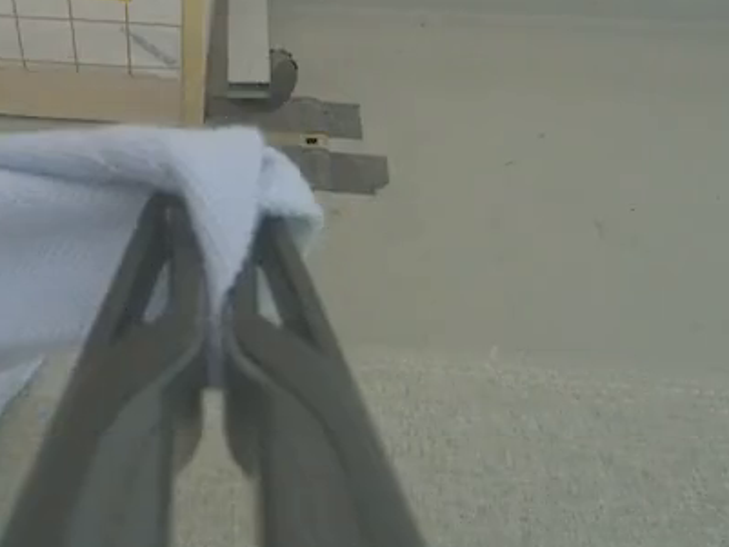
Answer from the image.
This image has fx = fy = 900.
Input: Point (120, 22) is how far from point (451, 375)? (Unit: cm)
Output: approx 51.5cm
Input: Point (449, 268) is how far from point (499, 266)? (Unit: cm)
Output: approx 4.3cm
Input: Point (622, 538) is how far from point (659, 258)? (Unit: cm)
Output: approx 58.1cm
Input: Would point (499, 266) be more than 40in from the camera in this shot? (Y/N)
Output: N
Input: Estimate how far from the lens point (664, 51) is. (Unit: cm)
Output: 99.5cm from the camera.
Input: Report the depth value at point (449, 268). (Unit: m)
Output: Depth: 0.810m.
